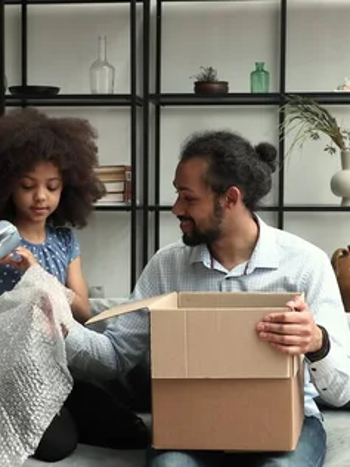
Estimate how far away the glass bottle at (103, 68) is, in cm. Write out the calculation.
Edge pixels: (102, 35), (102, 94)
True span ≈ 25.7 cm
Span in pixels = 94 − 35 = 59 px
Focal length ≈ 1050 px
Distance from the camera = focal length × true span / span in pixels = 1050 × 25.7 / 59 = 457.4 cm
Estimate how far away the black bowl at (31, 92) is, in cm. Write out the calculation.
Edge pixels: (8, 91), (59, 91)
True span ≈ 22.2 cm
Span in pixels = 59 − 8 = 51 px
Distance from the camera = focal length × true span / span in pixels = 1050 × 22.2 / 51 = 457.1 cm
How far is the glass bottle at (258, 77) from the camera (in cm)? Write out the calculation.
Edge pixels: (260, 61), (260, 92)
True span ≈ 13.6 cm
Span in pixels = 92 − 61 = 31 px
Distance from the camera = focal length × true span / span in pixels = 1050 × 13.6 / 31 = 460.6 cm
